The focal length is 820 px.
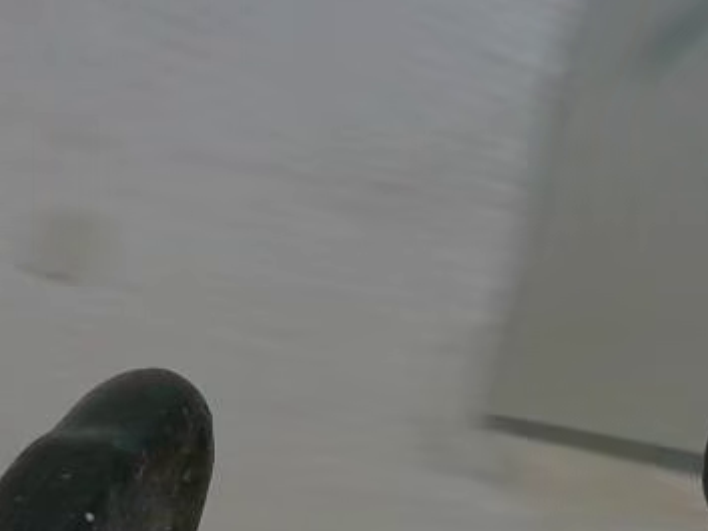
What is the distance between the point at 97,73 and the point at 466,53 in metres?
0.112

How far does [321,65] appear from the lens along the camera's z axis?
0.250 m

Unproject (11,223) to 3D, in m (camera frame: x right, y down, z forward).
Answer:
(-0.112, -0.013, 0.278)

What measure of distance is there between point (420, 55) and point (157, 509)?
18.9 centimetres

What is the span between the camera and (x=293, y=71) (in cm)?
25.1

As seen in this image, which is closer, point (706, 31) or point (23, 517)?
point (23, 517)

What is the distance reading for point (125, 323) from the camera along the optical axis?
279mm

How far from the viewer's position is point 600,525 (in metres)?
0.269

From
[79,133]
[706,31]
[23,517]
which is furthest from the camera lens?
[79,133]

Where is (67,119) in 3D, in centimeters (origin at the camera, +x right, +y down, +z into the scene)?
(-8.9, -4.5, 26.6)

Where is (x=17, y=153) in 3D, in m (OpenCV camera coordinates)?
(-0.107, -0.035, 0.271)

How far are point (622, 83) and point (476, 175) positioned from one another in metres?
0.049

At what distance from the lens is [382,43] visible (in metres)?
0.246

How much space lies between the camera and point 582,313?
9.97 inches

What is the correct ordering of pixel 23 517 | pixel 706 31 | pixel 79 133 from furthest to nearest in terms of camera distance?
pixel 79 133
pixel 706 31
pixel 23 517

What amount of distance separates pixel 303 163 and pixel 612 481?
146 millimetres

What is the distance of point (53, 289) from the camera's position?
0.281m

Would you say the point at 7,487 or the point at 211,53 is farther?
the point at 211,53

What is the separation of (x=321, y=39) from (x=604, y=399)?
5.61 inches

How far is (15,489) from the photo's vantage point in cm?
6.9

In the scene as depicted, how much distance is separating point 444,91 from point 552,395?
102 millimetres

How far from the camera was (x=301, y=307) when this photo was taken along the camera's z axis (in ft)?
0.879

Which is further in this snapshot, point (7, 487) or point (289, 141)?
point (289, 141)
